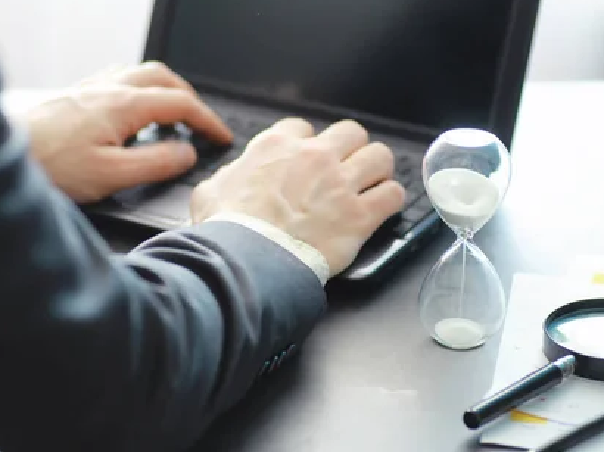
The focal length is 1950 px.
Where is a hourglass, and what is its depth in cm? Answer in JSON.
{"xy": [463, 264], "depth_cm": 122.6}
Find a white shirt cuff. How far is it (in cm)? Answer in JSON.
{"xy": [282, 242], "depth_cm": 120.8}
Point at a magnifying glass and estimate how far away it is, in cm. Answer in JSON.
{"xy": [592, 351], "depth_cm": 118.8}
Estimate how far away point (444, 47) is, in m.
1.470
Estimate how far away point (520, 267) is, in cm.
132.3
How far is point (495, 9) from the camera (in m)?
1.445
